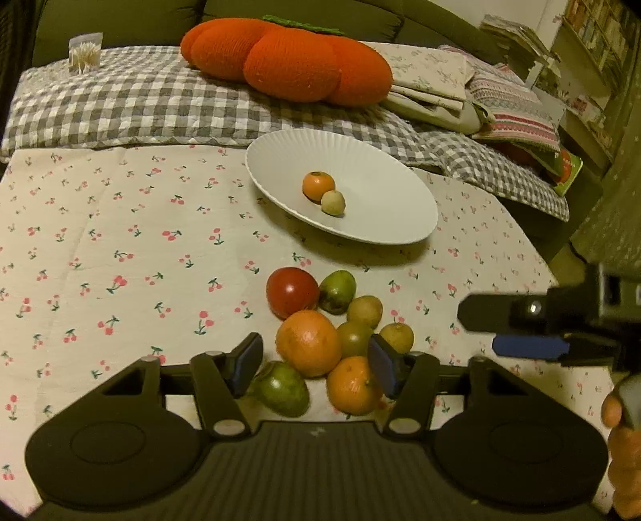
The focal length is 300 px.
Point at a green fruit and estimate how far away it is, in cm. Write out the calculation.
Location: (339, 284)
Edges: (321, 282), (352, 299)
Size in the image = √((352 − 321)² + (299 − 282)²) = 35 px
True size ≈ 2.6 cm
Distance = focal length × true size / size in the image = 300 × 2.6 / 35 = 22.3 cm
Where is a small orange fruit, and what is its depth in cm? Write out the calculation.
Location: (317, 183)
Edges: (305, 195), (328, 174)
Size in the image = √((328 − 305)² + (195 − 174)²) = 31 px
True size ≈ 3.3 cm
Distance = focal length × true size / size in the image = 300 × 3.3 / 31 = 31.9 cm
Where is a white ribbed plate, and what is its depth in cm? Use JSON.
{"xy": [390, 205], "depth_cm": 33.1}
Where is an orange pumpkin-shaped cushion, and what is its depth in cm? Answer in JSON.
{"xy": [290, 64], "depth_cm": 30.8}
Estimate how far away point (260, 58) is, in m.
0.298
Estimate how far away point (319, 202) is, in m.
0.308
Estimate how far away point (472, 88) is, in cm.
57.1
